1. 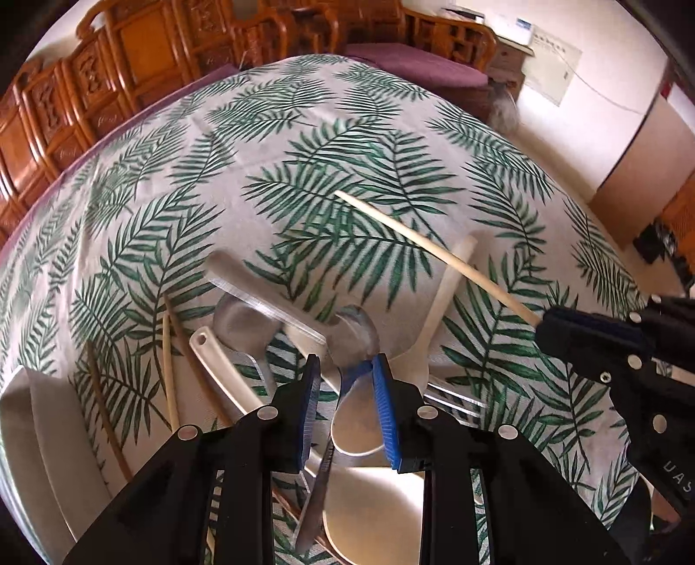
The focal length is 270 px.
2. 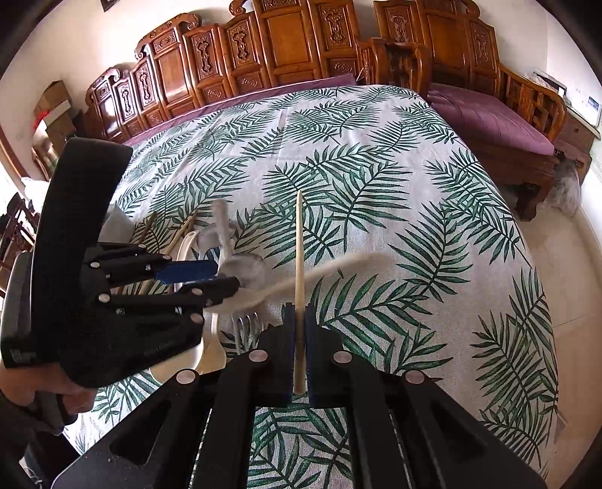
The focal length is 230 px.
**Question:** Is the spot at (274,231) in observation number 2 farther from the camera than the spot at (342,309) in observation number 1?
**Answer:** Yes.

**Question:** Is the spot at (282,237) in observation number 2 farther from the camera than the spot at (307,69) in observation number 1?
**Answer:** No.

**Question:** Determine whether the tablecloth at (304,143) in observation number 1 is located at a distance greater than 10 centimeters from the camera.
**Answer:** Yes.

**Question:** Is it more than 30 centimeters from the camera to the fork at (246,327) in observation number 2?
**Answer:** No.

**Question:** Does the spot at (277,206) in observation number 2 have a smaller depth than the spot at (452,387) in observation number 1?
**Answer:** No.

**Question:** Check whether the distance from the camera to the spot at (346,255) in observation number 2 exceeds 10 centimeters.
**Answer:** Yes.

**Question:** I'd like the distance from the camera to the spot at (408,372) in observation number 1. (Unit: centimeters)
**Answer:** 12.6 centimeters.

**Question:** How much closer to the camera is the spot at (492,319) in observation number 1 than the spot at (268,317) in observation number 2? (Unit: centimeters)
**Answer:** 2.9 centimeters.

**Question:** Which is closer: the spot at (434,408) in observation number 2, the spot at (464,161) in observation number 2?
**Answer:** The spot at (434,408) in observation number 2.

